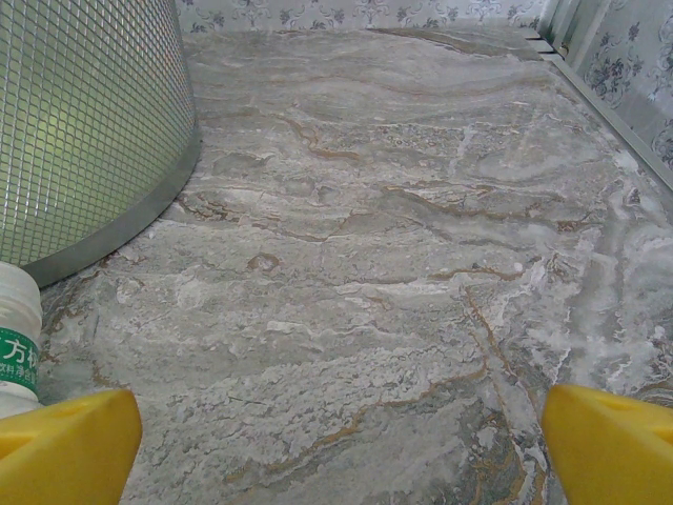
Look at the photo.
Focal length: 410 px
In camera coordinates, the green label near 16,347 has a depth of 134 millimeters.
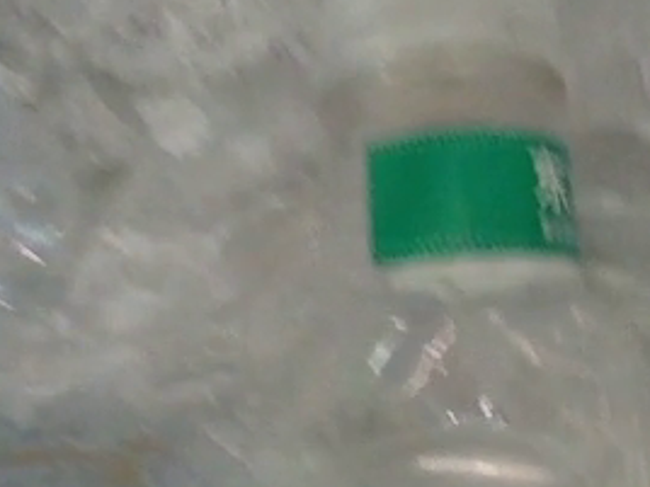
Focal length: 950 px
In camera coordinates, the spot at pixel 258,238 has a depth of 184 millimeters.
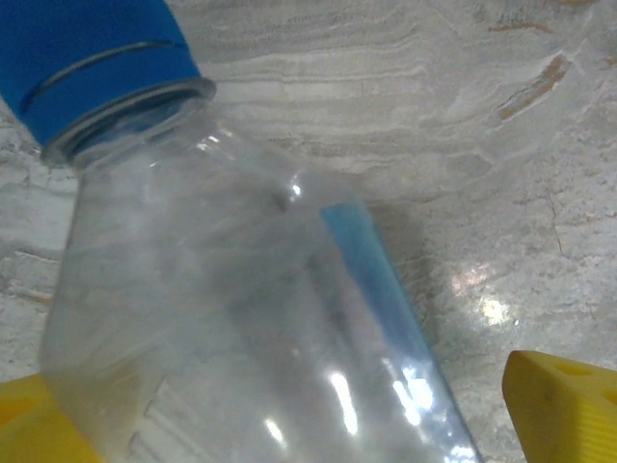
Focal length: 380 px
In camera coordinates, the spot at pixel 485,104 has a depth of 101 millimeters.
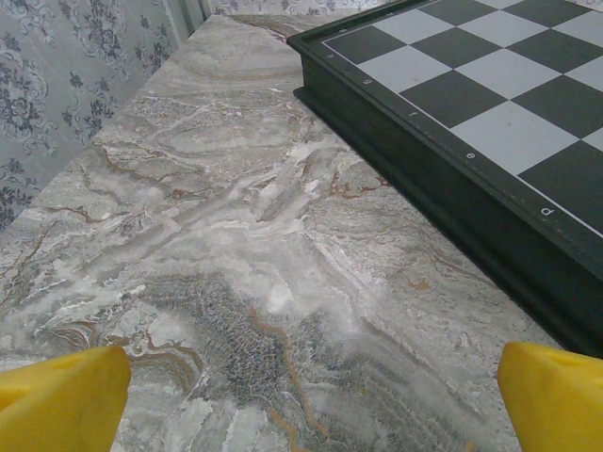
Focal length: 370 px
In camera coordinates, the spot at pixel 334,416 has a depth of 140 millimeters.
